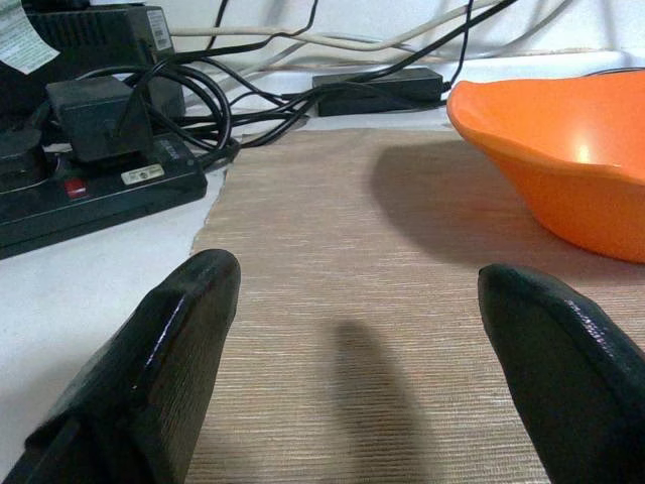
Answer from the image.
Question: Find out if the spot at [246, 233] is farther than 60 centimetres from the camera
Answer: no

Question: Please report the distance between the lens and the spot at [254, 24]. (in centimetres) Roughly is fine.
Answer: ~44 centimetres

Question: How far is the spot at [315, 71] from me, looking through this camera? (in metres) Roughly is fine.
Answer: ~0.45 metres

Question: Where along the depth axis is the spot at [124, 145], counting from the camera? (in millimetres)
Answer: ~226 millimetres

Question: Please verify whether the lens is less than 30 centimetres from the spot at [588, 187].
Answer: yes

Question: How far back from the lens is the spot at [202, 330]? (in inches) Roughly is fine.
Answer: ~3 inches

